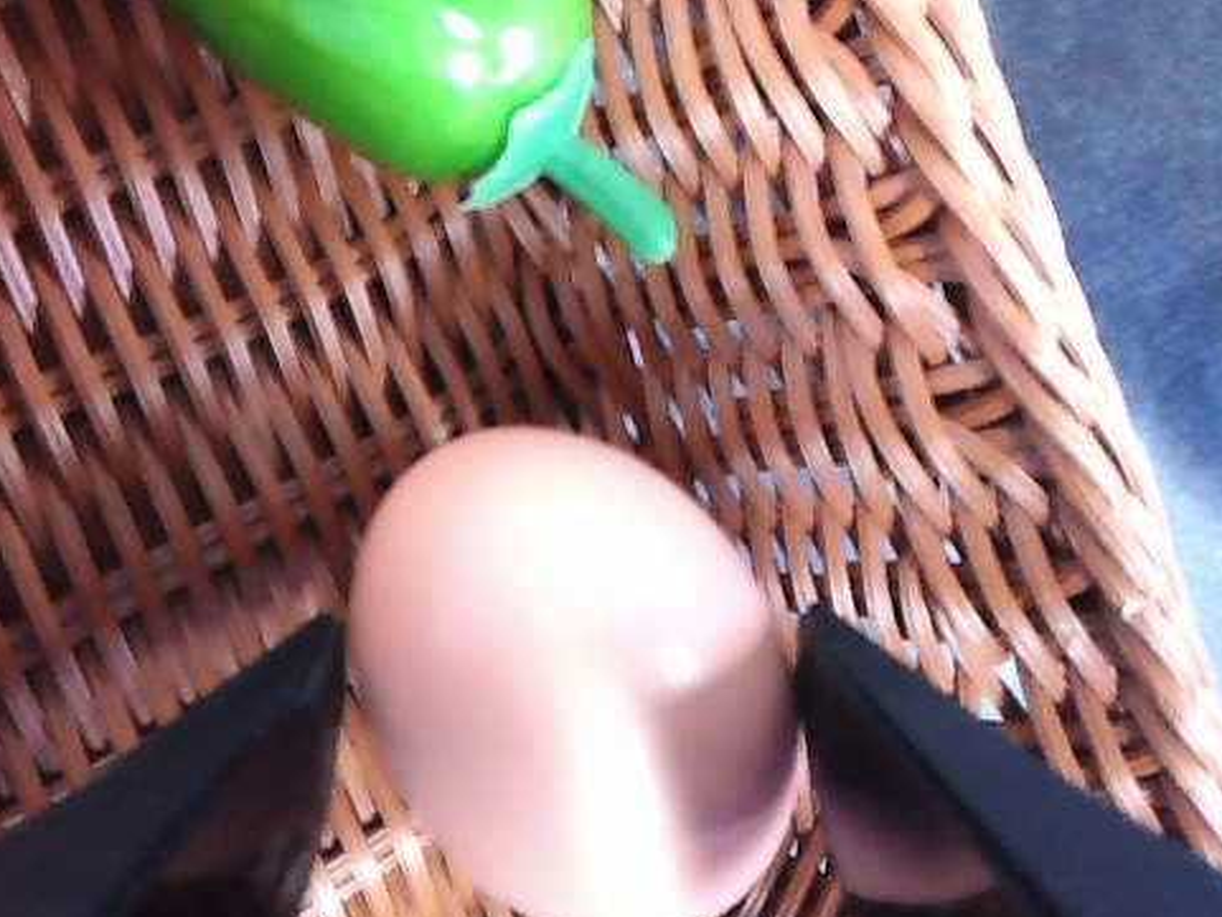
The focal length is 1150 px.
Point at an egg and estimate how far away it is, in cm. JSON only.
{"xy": [572, 679], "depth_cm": 10.3}
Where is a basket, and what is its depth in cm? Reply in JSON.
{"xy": [207, 323], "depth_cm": 13.9}
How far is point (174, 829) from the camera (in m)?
0.081
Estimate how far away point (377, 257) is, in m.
0.146
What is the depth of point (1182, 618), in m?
0.124
